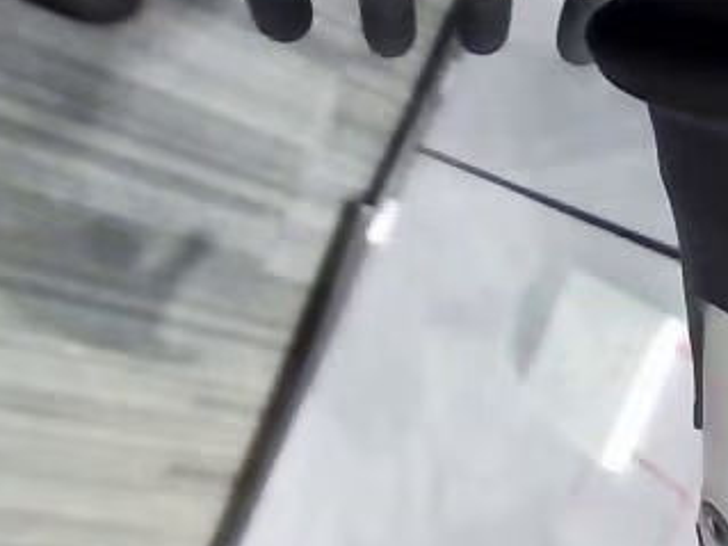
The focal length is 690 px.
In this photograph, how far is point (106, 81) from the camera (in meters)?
0.597

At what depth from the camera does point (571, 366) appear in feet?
1.235

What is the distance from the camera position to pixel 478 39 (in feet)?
0.605

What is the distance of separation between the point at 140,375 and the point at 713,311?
2.193ft

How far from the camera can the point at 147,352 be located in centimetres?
68.9

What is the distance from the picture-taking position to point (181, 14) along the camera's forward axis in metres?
0.596

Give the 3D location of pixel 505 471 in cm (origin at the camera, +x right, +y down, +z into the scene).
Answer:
(8.2, 11.1, 40.1)

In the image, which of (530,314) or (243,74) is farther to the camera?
(243,74)

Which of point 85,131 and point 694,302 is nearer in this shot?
point 694,302

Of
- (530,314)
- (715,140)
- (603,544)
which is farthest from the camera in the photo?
(530,314)

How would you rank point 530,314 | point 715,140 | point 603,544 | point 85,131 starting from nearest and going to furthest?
point 715,140 → point 603,544 → point 530,314 → point 85,131

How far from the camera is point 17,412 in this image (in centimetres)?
66.9

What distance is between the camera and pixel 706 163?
69mm

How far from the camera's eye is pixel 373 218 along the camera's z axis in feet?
2.179

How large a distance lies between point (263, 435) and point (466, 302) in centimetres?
33.6

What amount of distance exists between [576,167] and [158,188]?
38.6 centimetres

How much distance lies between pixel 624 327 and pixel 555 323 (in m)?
0.052

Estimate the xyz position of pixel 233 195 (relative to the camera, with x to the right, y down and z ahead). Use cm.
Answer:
(-12.0, -7.4, 66.4)

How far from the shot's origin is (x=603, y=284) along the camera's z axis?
1.217 feet

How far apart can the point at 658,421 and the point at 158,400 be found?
0.513 meters

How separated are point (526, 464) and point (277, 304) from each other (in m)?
0.379

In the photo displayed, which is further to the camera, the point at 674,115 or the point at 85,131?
the point at 85,131

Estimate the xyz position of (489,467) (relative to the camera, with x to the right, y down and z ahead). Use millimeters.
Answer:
(75, 112, 415)
